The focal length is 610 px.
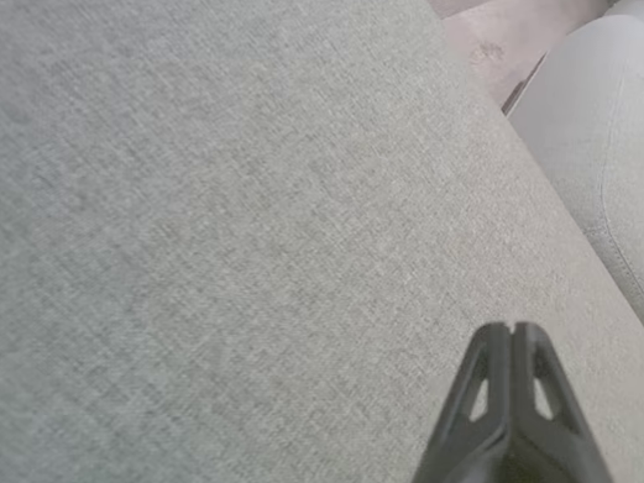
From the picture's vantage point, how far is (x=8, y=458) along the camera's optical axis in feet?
0.399

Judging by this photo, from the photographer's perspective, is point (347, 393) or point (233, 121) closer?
point (347, 393)

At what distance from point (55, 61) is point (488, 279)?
15.9cm

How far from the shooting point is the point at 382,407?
17.6cm

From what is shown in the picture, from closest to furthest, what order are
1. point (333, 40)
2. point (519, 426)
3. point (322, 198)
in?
1. point (519, 426)
2. point (322, 198)
3. point (333, 40)

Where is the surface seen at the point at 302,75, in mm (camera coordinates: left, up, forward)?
(6, 57, 224)

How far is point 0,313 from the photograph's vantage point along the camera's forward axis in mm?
132

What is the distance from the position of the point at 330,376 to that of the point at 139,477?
0.180 ft

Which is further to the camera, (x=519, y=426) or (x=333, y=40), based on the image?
(x=333, y=40)

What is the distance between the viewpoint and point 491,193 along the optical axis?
11.23 inches

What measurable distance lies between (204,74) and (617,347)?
0.251 meters

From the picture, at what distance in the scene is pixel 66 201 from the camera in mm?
150

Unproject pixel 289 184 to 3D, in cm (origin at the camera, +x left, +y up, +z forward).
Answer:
(0.9, 1.7, 19.4)

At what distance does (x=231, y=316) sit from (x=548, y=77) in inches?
41.25

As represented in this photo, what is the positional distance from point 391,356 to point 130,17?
11.7cm

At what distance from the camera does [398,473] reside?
0.168 metres

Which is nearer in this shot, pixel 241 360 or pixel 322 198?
pixel 241 360

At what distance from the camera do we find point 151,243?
157 mm

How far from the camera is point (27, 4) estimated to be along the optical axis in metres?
0.168

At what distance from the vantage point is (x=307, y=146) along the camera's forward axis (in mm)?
207

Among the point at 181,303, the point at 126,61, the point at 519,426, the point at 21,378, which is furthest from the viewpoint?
the point at 126,61

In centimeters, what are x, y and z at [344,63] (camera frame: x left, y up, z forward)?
(-0.9, 6.9, 24.8)

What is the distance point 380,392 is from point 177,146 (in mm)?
85
